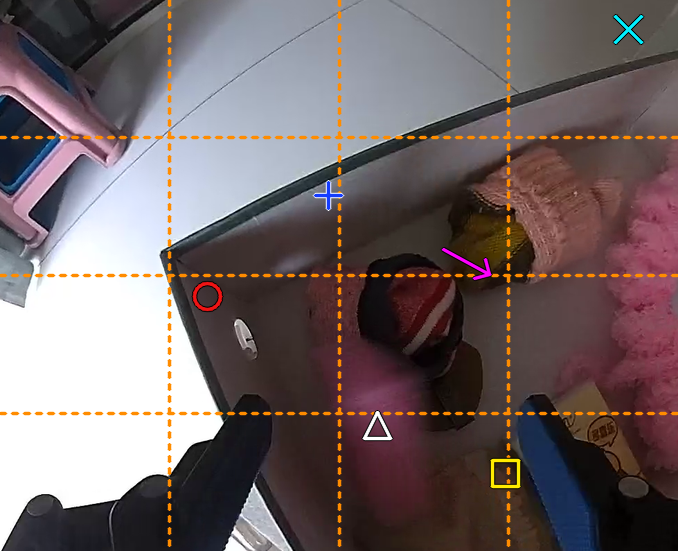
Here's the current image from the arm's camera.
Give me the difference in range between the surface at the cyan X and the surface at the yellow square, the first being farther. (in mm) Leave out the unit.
702
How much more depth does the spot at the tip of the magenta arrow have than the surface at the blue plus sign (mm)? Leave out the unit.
42
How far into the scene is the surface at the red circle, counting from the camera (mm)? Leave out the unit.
152
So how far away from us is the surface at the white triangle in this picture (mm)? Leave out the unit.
151
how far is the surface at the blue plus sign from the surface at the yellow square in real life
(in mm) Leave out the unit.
139
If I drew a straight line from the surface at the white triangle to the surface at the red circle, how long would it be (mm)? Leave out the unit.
78
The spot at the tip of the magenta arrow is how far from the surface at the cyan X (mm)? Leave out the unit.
1232
